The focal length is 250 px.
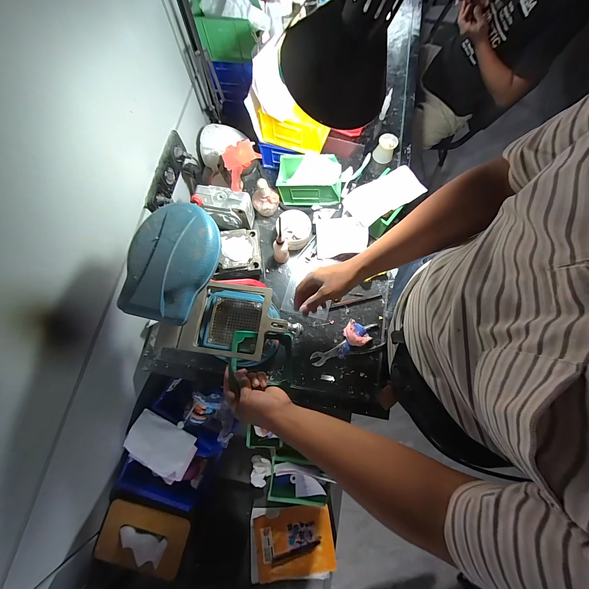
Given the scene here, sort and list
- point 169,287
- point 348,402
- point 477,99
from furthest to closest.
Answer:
point 477,99, point 348,402, point 169,287

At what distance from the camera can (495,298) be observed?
0.868 ft

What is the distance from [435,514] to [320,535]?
1.815 ft

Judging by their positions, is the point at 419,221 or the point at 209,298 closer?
the point at 419,221

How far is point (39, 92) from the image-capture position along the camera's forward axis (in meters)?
0.560

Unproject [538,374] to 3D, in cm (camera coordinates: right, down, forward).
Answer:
(19.4, 6.4, 19.7)

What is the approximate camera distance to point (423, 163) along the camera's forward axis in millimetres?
1421

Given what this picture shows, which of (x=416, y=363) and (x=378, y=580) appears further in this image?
(x=378, y=580)

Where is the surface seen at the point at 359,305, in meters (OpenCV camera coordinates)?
(0.173, 0.029, 0.660)

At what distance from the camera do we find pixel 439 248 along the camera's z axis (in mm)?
435

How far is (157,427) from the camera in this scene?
0.634m

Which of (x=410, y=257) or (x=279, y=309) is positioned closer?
(x=410, y=257)

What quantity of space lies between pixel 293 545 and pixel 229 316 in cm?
65.5

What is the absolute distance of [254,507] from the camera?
2.270 feet

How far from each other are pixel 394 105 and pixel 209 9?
58.6 cm

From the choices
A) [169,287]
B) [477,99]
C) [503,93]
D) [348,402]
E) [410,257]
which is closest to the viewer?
[169,287]

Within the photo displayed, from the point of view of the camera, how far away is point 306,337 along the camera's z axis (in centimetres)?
64.3

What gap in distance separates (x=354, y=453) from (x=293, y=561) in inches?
22.04

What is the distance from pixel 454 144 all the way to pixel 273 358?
1.343 m

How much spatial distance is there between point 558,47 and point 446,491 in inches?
54.17

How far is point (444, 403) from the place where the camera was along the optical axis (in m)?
0.349

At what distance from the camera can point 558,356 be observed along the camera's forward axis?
19.1 centimetres

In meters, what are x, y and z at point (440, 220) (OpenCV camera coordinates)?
(0.236, -0.120, 0.401)
